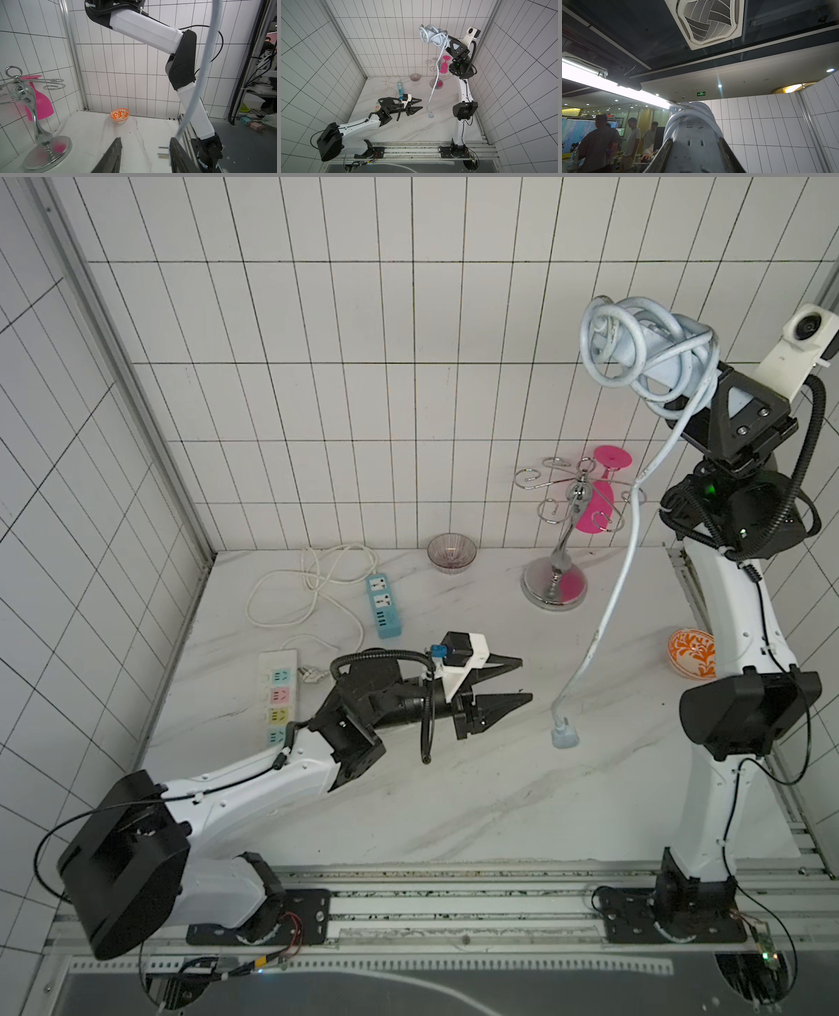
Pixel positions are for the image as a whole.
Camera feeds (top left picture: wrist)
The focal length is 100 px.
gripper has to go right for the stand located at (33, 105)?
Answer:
No
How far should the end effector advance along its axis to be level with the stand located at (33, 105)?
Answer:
About 8.3 in.
